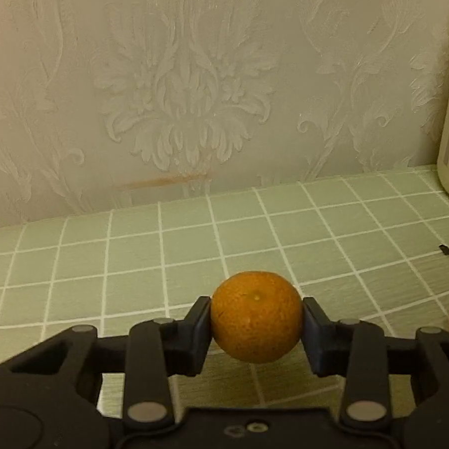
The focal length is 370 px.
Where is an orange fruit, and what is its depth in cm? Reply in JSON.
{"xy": [257, 319], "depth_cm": 12.9}
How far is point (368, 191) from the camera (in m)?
0.294
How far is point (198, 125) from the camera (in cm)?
28.4
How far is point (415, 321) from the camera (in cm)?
18.8
